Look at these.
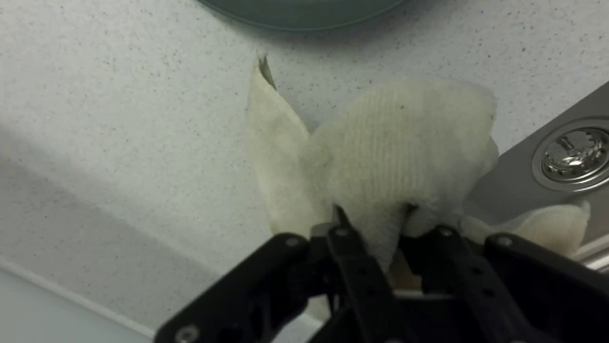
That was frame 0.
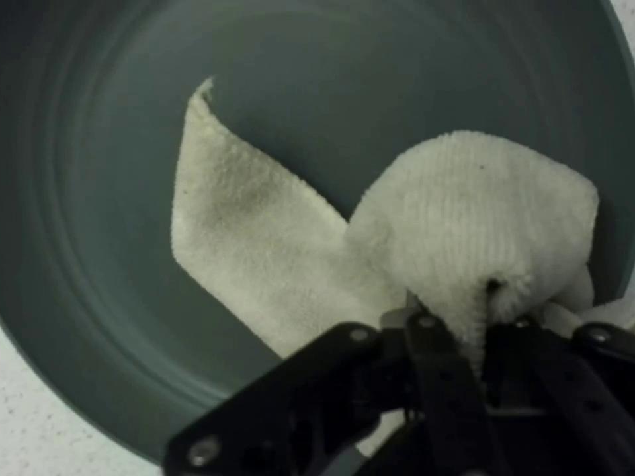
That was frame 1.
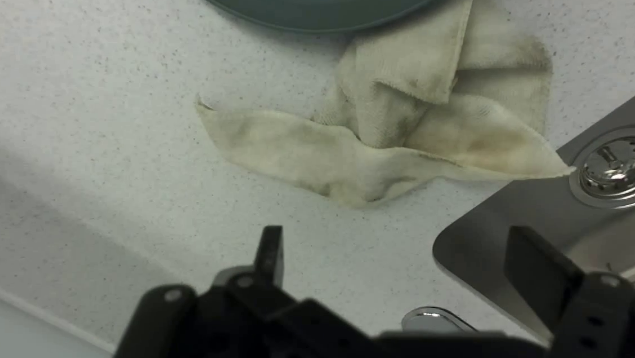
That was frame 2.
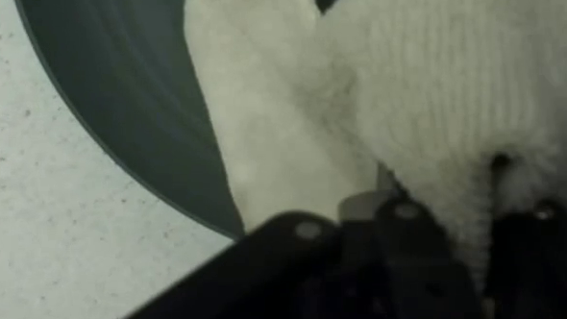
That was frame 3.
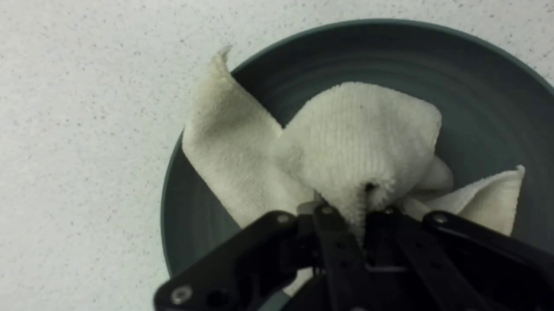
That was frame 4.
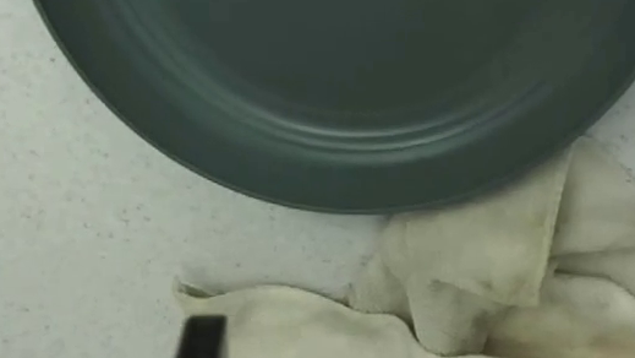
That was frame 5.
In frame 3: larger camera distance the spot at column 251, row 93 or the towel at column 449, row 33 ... the spot at column 251, row 93
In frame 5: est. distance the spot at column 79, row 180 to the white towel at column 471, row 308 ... 204mm
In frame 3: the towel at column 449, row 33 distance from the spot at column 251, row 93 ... 62mm
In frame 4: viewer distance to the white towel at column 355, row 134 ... 143mm
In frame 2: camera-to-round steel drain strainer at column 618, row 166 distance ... 509mm
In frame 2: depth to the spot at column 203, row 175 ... 371mm
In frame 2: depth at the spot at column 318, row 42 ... 292mm
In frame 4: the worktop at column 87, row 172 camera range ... 247mm
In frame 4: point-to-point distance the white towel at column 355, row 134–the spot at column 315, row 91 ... 69mm
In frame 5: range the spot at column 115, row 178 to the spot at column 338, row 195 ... 120mm
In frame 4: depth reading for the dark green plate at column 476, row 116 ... 190mm
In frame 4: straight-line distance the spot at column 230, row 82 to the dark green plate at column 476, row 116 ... 148mm
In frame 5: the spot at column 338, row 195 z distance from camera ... 399mm
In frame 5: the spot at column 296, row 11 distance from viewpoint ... 377mm
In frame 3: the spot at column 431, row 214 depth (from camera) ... 129mm
